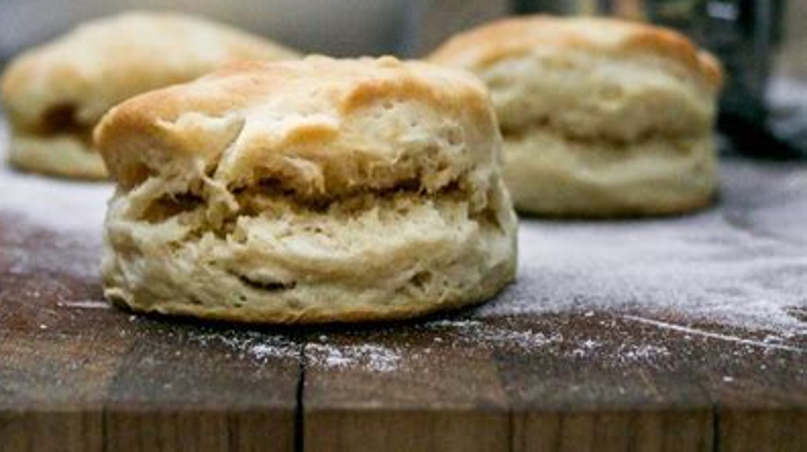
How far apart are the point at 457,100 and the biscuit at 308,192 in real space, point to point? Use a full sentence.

Measured in 3D, the distance from the point at 457,100 to the biscuit at 308,192 is 30 mm.

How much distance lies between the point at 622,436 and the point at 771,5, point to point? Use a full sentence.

Taking depth into account, the point at 622,436 and the point at 771,5 are 244 mm apart.

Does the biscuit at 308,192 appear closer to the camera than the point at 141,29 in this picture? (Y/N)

Y

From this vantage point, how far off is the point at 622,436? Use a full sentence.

The range from the camera to the point at 622,436 is 380 mm.

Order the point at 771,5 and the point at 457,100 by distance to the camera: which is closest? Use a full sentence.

Between the point at 771,5 and the point at 457,100, the one more in the foreground is the point at 457,100.

